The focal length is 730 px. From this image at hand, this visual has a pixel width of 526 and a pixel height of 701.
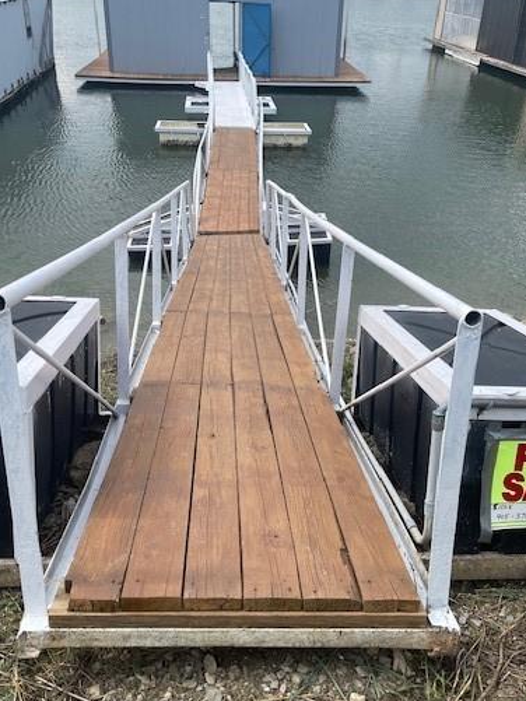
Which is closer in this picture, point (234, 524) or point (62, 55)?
point (234, 524)

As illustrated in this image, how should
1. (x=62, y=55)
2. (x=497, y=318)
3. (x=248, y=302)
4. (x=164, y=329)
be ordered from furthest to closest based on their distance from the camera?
1. (x=62, y=55)
2. (x=248, y=302)
3. (x=164, y=329)
4. (x=497, y=318)

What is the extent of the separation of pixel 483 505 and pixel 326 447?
0.75 metres

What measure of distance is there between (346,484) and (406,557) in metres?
0.48

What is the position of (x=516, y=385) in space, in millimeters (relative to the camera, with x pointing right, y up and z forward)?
(973, -134, 2799)

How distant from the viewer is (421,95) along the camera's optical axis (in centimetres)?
2731

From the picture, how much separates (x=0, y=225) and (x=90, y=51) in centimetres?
2687

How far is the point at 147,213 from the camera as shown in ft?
14.5

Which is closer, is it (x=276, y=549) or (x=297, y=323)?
(x=276, y=549)

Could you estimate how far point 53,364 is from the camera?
8.21 ft

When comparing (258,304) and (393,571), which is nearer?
(393,571)

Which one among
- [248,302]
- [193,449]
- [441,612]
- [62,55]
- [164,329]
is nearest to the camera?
[441,612]

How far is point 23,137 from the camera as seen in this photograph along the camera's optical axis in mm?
20101

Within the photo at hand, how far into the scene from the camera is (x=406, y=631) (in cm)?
223

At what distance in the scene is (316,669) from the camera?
2321 mm

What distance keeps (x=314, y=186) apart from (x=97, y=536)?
14.6m

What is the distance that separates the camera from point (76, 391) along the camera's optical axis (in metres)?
3.40

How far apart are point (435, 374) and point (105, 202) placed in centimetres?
1322

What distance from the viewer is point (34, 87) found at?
27183mm

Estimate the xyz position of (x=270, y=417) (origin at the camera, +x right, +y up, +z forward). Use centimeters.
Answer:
(4, -32, 349)

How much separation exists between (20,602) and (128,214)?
12.3 meters

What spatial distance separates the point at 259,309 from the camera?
5.60 meters

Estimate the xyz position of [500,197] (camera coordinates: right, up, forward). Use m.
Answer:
(5.05, 3.24, 15.65)
